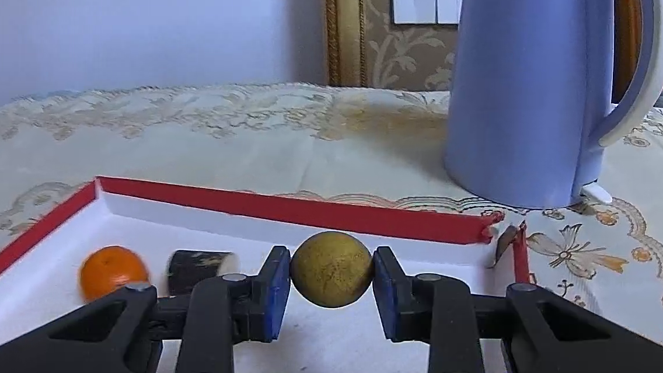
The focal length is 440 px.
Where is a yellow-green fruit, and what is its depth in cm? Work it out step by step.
Pixel: (332, 268)
Edge pixels: (302, 244), (362, 295)
Size in the image = sqrt((362 - 302)^2 + (295 - 244)^2) = 79 px
Actual size ≈ 2.5 cm
Distance from the camera = focal length * actual size / size in the image = 440 * 2.5 / 79 = 13.9 cm
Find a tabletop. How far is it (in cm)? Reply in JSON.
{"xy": [218, 137], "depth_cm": 47.6}
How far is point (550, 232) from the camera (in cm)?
29.1
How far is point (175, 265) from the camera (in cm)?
22.7
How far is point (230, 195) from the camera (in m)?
0.299
